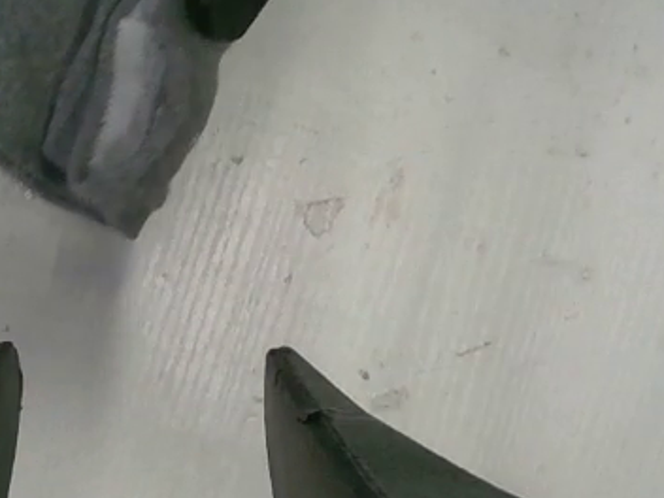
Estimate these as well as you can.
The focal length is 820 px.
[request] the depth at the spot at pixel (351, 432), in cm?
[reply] 10.1
